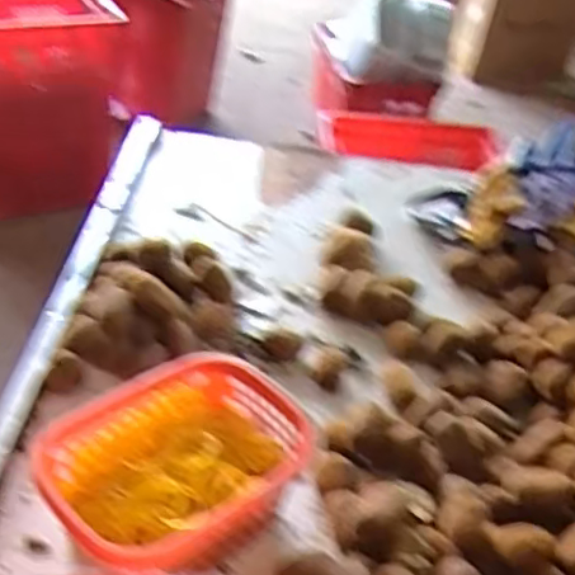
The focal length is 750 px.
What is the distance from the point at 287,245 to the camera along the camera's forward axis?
1196mm

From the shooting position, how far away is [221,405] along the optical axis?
2.486ft

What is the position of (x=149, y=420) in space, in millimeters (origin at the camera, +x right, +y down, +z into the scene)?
(-139, 133, 733)

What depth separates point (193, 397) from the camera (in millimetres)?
760

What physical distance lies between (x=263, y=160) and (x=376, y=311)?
43.6cm

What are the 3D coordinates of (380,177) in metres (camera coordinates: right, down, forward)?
(0.164, -0.193, 1.414)

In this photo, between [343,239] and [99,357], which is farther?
[343,239]

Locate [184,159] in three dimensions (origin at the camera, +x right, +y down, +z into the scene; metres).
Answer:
(-0.182, -0.220, 1.359)

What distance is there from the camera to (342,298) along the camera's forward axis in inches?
40.41

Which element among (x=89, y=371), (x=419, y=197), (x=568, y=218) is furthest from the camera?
(x=419, y=197)

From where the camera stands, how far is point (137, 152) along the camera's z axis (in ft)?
4.589

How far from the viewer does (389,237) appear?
1.223 meters

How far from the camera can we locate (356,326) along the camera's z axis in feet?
3.336

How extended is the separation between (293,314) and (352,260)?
0.119 metres

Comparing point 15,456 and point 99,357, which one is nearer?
point 15,456

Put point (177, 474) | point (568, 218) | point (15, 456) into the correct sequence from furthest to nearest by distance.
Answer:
point (568, 218)
point (15, 456)
point (177, 474)

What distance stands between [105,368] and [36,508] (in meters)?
0.226

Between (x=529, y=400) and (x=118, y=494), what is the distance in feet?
1.686

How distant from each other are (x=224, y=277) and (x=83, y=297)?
0.612ft

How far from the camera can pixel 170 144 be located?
1.407m

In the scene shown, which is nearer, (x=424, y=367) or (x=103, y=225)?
(x=424, y=367)

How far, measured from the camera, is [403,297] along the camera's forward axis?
40.20 inches

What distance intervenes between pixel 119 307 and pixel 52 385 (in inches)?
5.28
